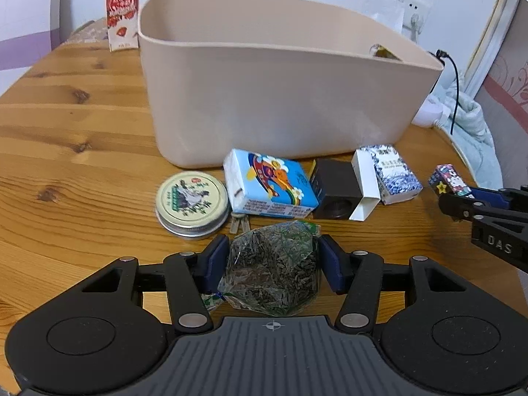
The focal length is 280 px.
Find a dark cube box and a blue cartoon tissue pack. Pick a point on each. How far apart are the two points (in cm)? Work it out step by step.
Dark cube box: at (332, 178), depth ~ 21.5 cm
Blue cartoon tissue pack: at (265, 185), depth ~ 19.1 cm
Gap across the image ~ 5.3 cm
Depth gap = 21.5 - 19.1 = 2.4 cm
Total distance = sqrt(gap across the image**2 + depth gap**2) = sqrt(5.3**2 + 2.4**2) = 5.8 cm
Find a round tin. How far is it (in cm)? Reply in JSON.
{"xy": [192, 200], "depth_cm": 18.8}
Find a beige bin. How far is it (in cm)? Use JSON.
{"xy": [284, 77], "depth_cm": 17.2}
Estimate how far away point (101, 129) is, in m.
0.248
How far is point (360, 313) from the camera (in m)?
0.064
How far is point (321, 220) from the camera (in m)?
0.223
